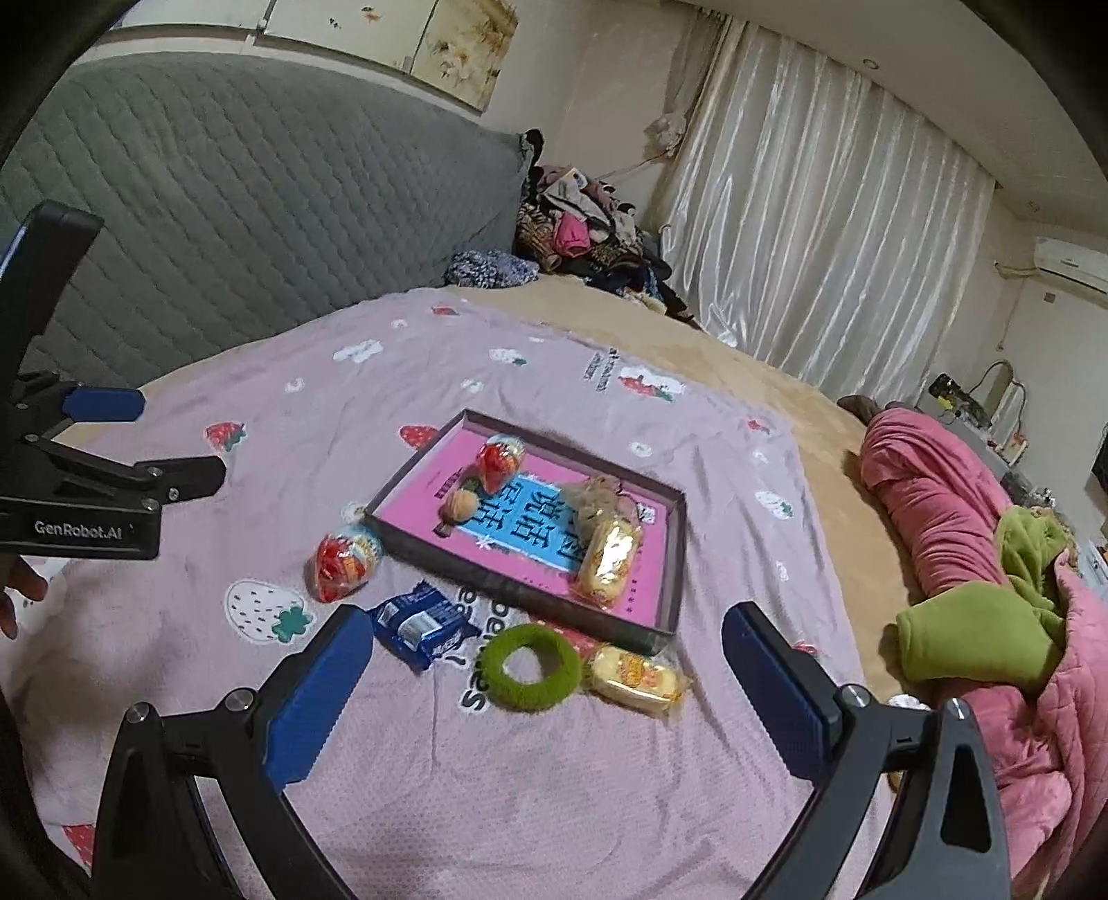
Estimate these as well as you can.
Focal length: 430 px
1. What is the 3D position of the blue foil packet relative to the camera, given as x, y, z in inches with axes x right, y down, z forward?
[-3.9, 4.1, 11.8]
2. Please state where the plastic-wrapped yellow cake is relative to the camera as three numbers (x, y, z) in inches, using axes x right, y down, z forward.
[2.7, 6.1, 12.0]
